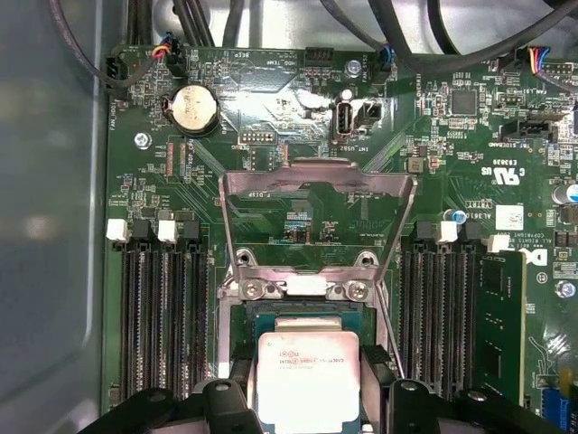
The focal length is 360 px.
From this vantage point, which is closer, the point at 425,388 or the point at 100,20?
the point at 425,388

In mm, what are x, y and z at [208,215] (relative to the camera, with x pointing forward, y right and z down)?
(163, -37, -3)

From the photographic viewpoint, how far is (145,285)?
0.159m

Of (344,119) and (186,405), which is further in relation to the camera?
(344,119)

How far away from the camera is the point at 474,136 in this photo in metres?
0.166

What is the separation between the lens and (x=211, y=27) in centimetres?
17.9

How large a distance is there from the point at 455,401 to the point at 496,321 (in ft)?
0.187

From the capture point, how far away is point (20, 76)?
11.2 cm

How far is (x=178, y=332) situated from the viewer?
16.0 cm

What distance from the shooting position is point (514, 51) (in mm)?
158

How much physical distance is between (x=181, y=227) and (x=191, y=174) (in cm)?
2.5

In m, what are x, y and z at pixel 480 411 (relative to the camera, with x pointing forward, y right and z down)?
(0.095, 0.052, 0.051)

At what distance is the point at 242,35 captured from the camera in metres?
0.179

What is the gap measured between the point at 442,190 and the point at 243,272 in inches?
3.89

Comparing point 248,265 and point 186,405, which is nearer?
point 186,405

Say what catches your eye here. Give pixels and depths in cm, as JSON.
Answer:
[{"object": "motherboard", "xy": [272, 118], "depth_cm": 16.4}]

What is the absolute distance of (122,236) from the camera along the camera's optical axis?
144 millimetres

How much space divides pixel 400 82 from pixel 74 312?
6.84 inches
